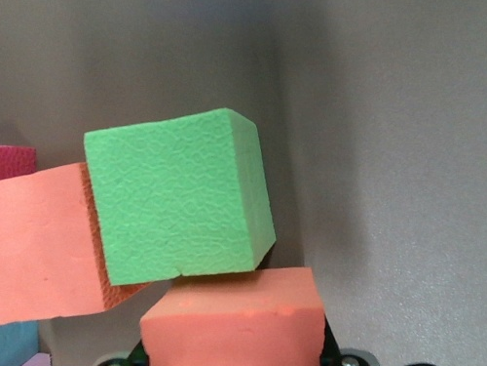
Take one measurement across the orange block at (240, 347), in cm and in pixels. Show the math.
Actual size ≈ 5.7 cm
Opposite edges: (148, 353), (322, 342)
Size in the image = √((322 − 148)² + (353 − 342)²) = 174 px
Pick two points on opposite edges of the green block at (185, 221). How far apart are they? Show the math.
Actual size ≈ 5.5 cm
Opposite edges: (167, 121), (195, 275)
Size in the image = √((195 − 167)² + (275 − 121)²) = 157 px
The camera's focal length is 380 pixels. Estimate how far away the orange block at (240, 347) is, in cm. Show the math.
Distance from the camera = focal length × actual size ÷ size in the image = 380 × 5.7 ÷ 174 = 12.4 cm
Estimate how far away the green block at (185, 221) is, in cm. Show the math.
Distance from the camera = focal length × actual size ÷ size in the image = 380 × 5.5 ÷ 157 = 13.3 cm
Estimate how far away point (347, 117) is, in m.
0.18
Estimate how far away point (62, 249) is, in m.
0.14
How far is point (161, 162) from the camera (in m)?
0.13
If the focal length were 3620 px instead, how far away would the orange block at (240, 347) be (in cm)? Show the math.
Distance from the camera = focal length × actual size ÷ size in the image = 3620 × 5.7 ÷ 174 = 118.6 cm
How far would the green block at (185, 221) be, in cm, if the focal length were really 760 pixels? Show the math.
Distance from the camera = focal length × actual size ÷ size in the image = 760 × 5.5 ÷ 157 = 26.6 cm
